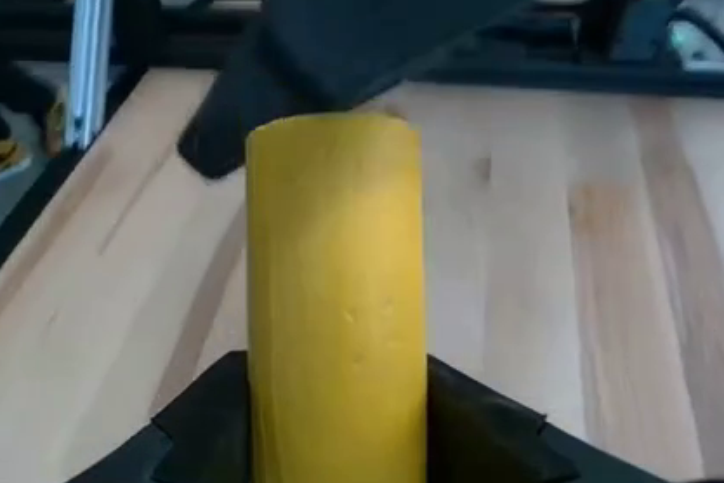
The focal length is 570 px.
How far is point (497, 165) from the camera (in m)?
0.352
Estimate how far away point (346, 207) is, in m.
0.083
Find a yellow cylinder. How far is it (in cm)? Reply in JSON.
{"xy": [332, 162], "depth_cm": 8.3}
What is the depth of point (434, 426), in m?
0.087
